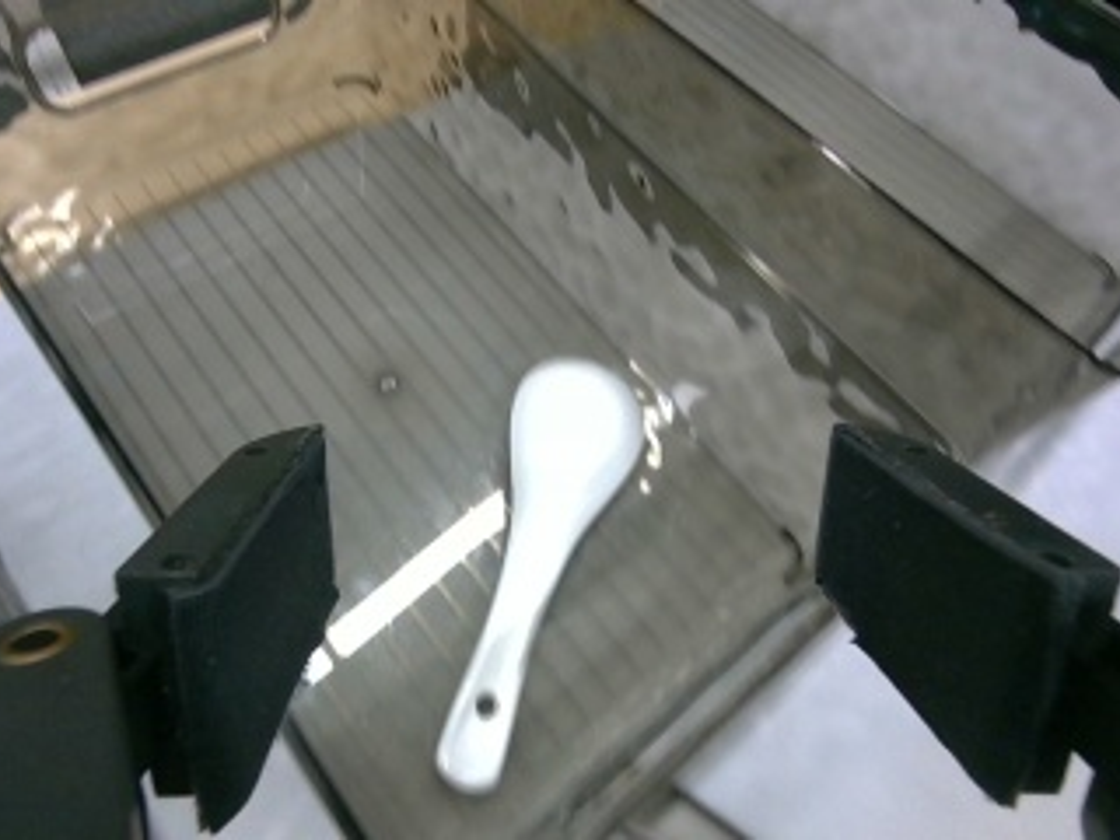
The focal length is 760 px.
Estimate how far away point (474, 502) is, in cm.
23.4
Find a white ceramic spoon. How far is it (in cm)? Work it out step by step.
Pixel: (547, 533)
Opposite edges: (499, 782), (591, 362)
Size in the image = sqrt((591 - 499)^2 + (782 - 362)^2) = 430 px
Real size: about 12.5 cm
Distance = focal length * real size / size in the image = 760 * 12.5 / 430 = 22.1 cm
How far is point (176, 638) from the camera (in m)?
0.064
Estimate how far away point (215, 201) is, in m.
0.272
